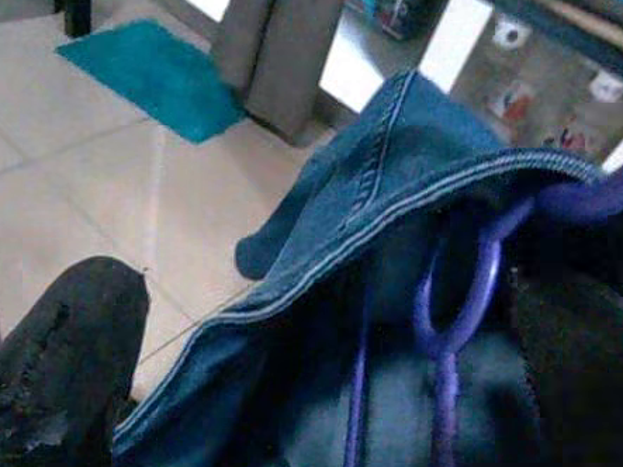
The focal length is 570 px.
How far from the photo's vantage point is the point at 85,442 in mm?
67

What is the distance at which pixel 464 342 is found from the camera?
10.8cm

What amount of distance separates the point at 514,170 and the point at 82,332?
72 millimetres

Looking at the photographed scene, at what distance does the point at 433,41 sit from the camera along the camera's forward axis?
82.4 cm

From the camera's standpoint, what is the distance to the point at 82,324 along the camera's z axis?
7.6 centimetres

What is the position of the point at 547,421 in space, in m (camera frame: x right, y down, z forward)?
(0.036, 0.028, 0.086)

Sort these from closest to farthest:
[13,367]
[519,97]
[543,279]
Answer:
[13,367] < [543,279] < [519,97]

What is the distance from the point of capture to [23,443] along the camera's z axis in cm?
5.8

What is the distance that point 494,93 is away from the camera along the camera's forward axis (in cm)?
87.1

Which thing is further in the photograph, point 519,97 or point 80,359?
point 519,97

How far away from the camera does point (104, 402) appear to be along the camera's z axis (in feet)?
0.24

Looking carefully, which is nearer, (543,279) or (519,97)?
(543,279)

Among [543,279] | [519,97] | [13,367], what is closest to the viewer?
[13,367]

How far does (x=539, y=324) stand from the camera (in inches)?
3.51

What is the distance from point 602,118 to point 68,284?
0.86m

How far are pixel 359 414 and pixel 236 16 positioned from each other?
1.22m

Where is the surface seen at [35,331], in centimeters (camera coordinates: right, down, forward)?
(-3.5, 1.2, 7.0)

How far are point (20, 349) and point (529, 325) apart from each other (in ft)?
0.24

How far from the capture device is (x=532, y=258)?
0.324 feet

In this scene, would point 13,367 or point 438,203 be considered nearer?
point 13,367

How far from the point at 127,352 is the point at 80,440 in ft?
0.07

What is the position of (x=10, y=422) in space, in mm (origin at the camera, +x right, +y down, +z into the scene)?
(-32, 20, 59)

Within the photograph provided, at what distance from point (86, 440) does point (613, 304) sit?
0.07 m
